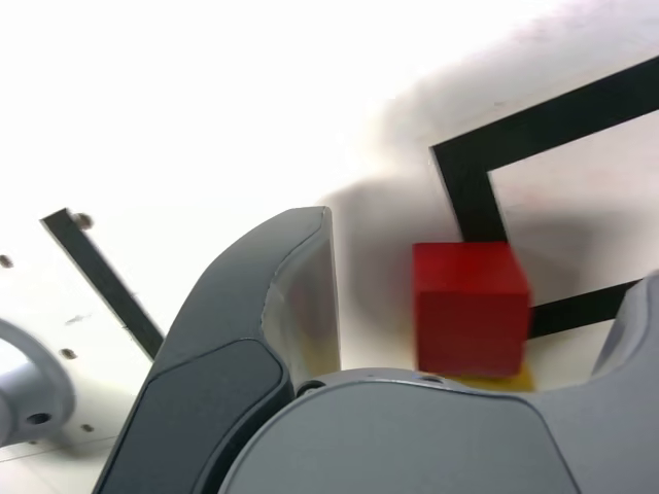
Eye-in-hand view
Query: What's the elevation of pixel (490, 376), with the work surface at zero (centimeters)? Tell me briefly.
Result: Its height is 4.3 cm.
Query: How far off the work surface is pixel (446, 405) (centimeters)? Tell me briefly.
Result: Its height is 12.2 cm.
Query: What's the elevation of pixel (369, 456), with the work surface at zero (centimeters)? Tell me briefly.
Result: It's 13.0 cm up.
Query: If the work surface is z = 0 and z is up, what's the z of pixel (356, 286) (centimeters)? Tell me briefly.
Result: It's 0.0 cm up.
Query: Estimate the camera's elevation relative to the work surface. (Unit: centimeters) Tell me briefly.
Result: It's 16.5 cm up.
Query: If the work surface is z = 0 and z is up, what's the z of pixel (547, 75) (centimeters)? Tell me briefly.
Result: Its height is 0.0 cm.
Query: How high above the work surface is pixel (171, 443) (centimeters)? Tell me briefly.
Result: Its height is 12.8 cm.
